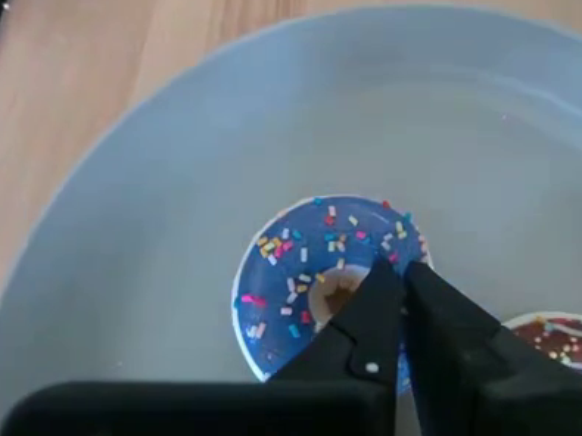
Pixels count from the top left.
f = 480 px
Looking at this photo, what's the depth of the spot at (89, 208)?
121 millimetres.
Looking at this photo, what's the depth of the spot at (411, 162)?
127 millimetres.
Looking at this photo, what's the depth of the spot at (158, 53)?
149 millimetres.
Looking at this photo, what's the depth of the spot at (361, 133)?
131 millimetres.
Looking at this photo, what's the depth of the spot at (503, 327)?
70 millimetres.
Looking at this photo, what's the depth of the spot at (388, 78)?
128 millimetres.
